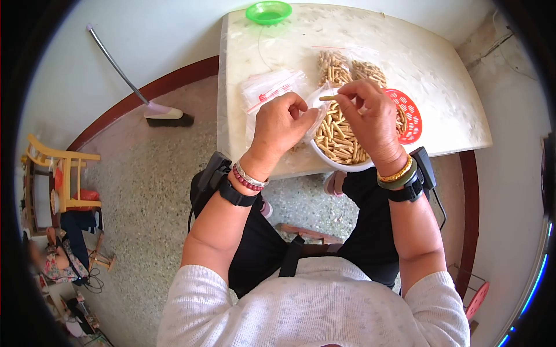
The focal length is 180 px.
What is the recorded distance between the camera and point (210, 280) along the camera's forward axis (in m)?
0.21

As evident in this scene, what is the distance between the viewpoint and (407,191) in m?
0.21

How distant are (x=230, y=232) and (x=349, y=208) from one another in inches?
27.64

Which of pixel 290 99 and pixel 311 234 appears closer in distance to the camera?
pixel 290 99

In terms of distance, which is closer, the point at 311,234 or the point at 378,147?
the point at 378,147

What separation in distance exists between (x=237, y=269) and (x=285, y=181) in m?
0.55

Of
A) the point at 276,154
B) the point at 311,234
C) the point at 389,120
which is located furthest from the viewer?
the point at 311,234

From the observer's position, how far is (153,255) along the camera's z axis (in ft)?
2.68

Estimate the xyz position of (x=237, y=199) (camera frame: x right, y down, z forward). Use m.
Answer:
(-0.072, 0.032, 0.262)

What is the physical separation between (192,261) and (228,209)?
0.373ft

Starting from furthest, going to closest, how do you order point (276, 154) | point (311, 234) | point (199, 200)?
point (311, 234)
point (199, 200)
point (276, 154)

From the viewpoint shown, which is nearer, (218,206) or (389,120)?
(389,120)

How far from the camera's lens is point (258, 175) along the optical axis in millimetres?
259

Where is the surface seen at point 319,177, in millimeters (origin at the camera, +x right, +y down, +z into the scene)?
(166, -2, 860)

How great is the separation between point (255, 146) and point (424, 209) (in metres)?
0.28

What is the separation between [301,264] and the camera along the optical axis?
13.76 inches

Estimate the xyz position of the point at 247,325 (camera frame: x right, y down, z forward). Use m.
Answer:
(-0.044, 0.174, 0.153)

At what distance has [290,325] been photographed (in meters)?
0.17

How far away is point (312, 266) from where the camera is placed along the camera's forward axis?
340 mm

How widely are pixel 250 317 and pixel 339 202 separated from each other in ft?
2.50

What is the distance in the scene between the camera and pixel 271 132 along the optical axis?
0.24 m

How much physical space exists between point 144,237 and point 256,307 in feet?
3.63

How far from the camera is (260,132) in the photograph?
0.824 feet
